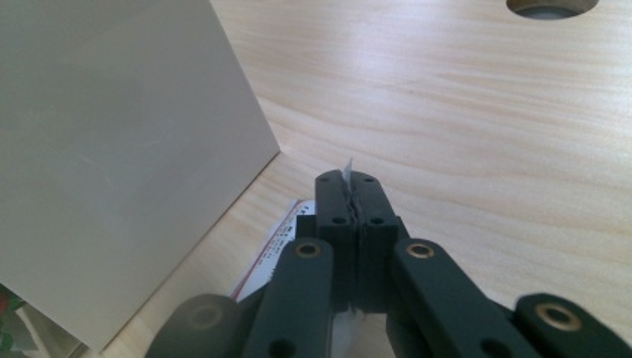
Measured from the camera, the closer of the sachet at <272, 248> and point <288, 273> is point <288, 273>.
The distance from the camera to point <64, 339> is 0.131 metres.
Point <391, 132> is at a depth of 0.172 metres.
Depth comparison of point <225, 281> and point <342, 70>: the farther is point <342, 70>.
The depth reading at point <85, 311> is 0.124 metres.
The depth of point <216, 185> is 0.155 metres.
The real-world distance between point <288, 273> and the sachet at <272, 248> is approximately 0.083 metres.
